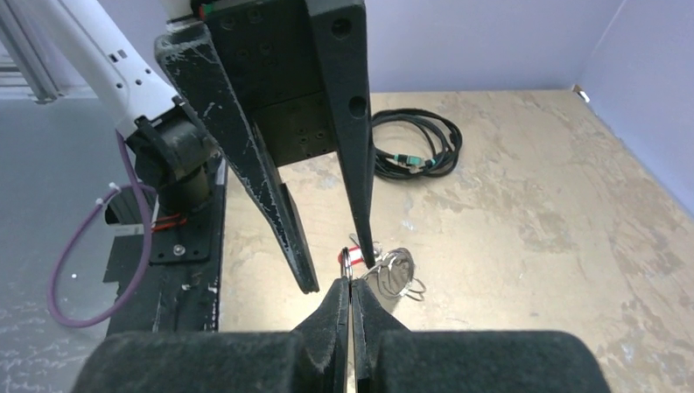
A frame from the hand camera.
i need the depth for pixel (142, 98)
(in cm)
=> 39.8 centimetres
Checking: how far is pixel (129, 39) from my camera right now (cm)?
=> 64.8 centimetres
Under 30 centimetres from the camera, pixel (519, 125)?
=> no
Between pixel (426, 326) and pixel (129, 39), how far is it (cm)?
=> 65.2 centimetres
What's the distance to pixel (426, 326) from the camera position (cm)?
=> 43.2 centimetres
